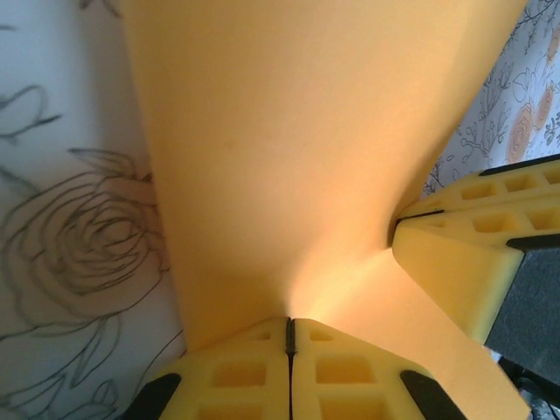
### I want to know how far pixel [458, 158] is from pixel [542, 255].
A. 71 mm
B. 115 mm
A

### is pixel [144, 141] nearer to camera compared to pixel [542, 255]
A. No
B. Yes
B

### How far into the scene is pixel [458, 158], counting from the camera?
A. 680 mm
B. 144 mm
C. 1479 mm
D. 313 mm
B

### From pixel [451, 157], how far is pixel [169, 228]?
A. 208 mm
B. 69 mm
C. 120 mm
C

### Pixel [451, 157] farther than pixel [325, 16] by?
A. 68 mm
B. 131 mm
C. 35 mm
D. 18 mm
A

### How much distance lies between pixel [325, 16] and pixel [283, 39], point to point? No need to be exact.
12 mm

